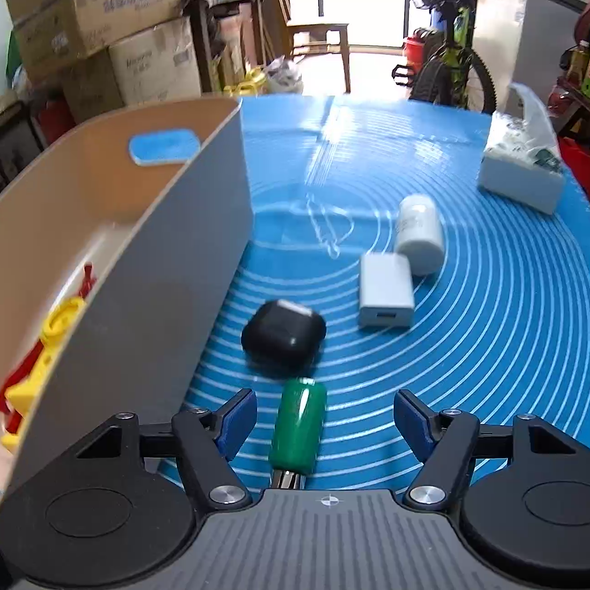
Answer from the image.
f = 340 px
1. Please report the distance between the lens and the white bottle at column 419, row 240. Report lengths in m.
Looks like 0.232 meters.
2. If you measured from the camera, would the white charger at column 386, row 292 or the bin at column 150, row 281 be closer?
The bin is nearer.
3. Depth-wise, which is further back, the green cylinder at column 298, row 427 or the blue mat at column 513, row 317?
Looks like the blue mat.
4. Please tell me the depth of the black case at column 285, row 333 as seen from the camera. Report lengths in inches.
I'd estimate 8.2 inches.
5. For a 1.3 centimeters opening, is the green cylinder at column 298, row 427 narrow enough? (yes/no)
No
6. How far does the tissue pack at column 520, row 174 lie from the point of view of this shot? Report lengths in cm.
It's about 29.0 centimeters away.
